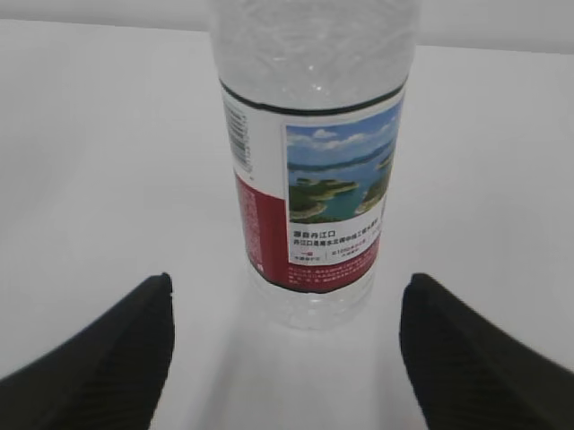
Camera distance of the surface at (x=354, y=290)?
20 cm
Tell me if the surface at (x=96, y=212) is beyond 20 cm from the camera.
yep
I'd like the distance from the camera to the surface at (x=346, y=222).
16 cm
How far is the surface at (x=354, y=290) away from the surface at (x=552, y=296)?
11 cm
